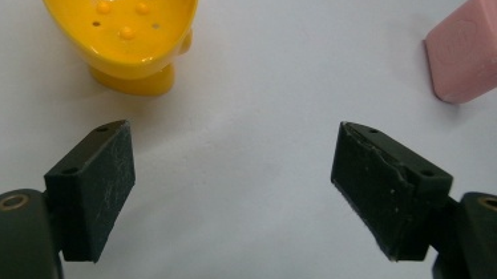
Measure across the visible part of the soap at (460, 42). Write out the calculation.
Actual span ≈ 8.0 cm
Edge pixels: (460, 7), (460, 102)
Span in pixels = 102 − 7 = 95 px
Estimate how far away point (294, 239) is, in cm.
15.6
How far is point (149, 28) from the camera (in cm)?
16.3
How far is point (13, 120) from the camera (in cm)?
14.7
